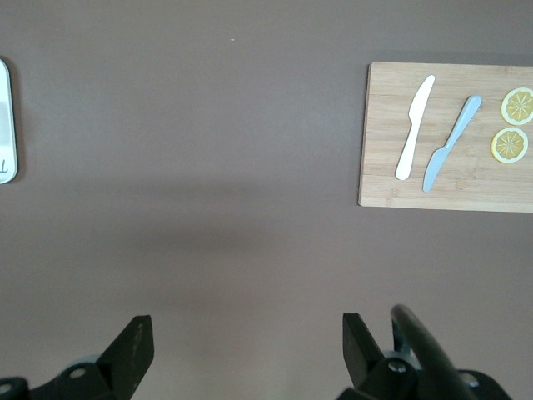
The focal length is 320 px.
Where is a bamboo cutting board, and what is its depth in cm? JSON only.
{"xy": [472, 181], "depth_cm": 54.9}
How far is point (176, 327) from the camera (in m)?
0.61
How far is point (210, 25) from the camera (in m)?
0.53
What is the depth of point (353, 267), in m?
0.59
